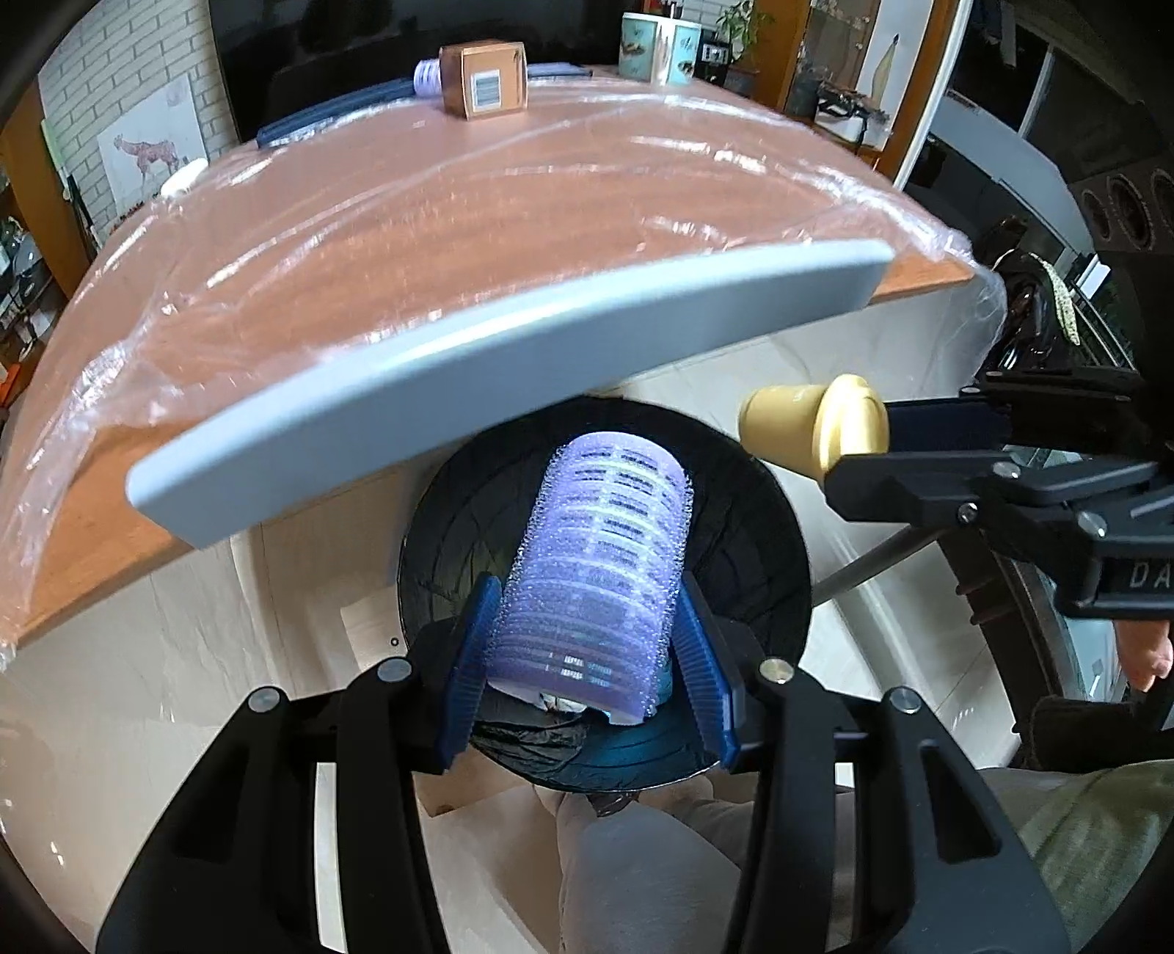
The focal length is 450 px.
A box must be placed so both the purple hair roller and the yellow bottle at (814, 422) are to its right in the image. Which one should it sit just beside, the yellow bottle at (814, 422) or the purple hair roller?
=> The purple hair roller.
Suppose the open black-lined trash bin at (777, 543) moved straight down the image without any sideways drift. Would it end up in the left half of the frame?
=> No.
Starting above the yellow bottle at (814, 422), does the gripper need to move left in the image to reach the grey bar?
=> Yes.
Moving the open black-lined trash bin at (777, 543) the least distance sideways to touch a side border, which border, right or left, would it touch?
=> Right.
